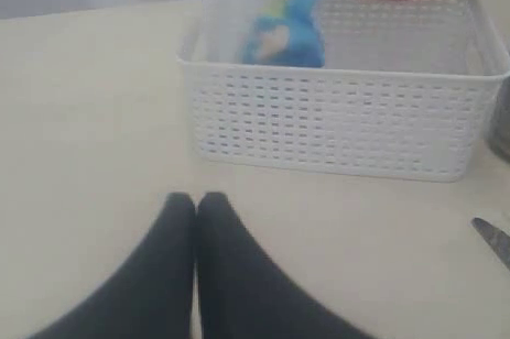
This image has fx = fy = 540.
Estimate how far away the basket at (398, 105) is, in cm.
32.8
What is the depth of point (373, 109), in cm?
35.0
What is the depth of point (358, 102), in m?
0.349
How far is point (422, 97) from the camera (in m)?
0.335
